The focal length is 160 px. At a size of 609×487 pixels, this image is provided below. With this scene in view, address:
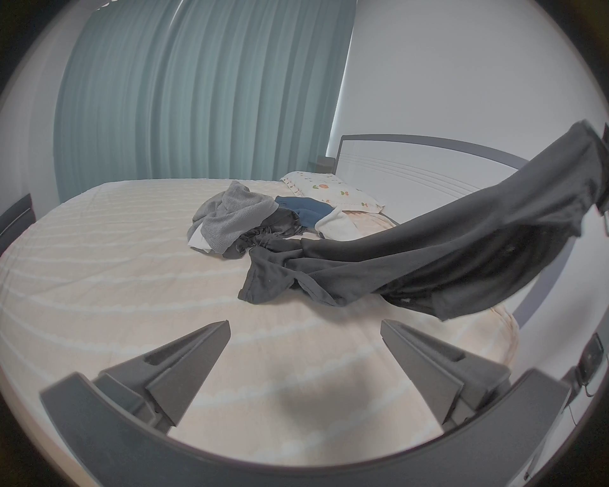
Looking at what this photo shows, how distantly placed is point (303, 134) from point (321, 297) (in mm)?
1634

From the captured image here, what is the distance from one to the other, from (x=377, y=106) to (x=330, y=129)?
69.1 cm

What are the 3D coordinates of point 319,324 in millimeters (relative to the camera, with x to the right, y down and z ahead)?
(25, 134, 254)

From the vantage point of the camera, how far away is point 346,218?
1.531 feet

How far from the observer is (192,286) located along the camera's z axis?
26.7 cm

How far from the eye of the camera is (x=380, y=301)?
1.039ft

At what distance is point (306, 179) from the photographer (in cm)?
94.6

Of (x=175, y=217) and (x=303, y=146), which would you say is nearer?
(x=175, y=217)

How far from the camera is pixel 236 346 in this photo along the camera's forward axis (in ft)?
0.64

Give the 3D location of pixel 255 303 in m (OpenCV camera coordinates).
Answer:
(-0.083, 0.105, 0.268)

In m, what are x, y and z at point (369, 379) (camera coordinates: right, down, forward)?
(0.091, 0.189, 0.177)

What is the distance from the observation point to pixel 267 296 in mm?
277

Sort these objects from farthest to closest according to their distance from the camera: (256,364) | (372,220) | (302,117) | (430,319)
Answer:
1. (302,117)
2. (372,220)
3. (430,319)
4. (256,364)

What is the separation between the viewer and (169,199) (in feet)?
2.03

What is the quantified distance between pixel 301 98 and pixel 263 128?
470mm

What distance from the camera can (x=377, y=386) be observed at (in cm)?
16.8

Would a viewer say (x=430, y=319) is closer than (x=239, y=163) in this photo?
Yes

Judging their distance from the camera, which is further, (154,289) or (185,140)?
(185,140)

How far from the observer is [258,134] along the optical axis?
4.168 feet

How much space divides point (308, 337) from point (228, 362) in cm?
12.1

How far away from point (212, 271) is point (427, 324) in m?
0.46

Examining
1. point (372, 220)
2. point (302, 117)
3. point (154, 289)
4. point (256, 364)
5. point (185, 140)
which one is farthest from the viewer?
point (302, 117)

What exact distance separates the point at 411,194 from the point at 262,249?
0.69m
